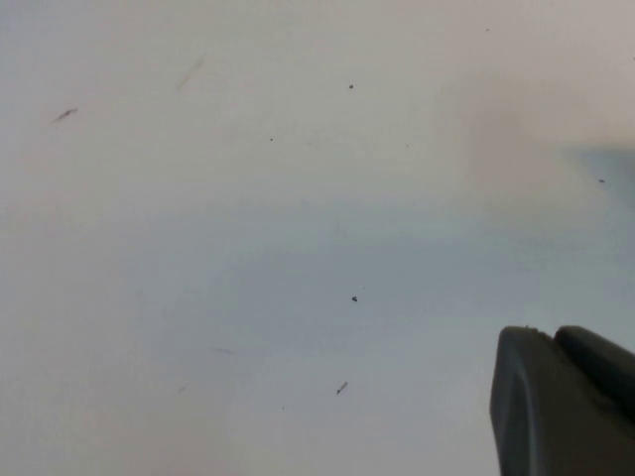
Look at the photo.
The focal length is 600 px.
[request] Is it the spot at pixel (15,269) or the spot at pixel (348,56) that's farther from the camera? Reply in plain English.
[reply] The spot at pixel (348,56) lies farther out.
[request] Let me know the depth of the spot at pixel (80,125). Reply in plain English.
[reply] That's 46.3cm.
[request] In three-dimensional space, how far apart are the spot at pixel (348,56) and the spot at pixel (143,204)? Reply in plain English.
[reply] Estimated: 21.4cm.
